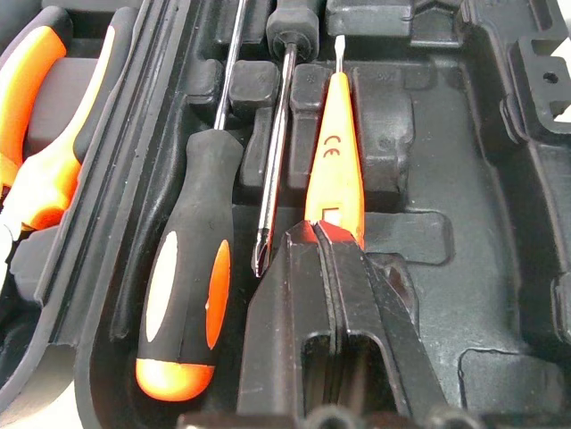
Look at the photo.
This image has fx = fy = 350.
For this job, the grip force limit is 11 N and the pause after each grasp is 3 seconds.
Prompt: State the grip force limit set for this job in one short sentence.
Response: The grip force limit is 11 N.

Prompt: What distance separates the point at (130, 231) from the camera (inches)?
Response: 4.2 inches

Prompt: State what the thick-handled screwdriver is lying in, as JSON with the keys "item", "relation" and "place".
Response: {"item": "thick-handled screwdriver", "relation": "in", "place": "moulded tool case"}

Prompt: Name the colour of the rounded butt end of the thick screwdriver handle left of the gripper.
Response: Orange

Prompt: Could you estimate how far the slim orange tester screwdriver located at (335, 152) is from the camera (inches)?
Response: 4.3 inches

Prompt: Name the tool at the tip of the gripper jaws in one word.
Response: Tester

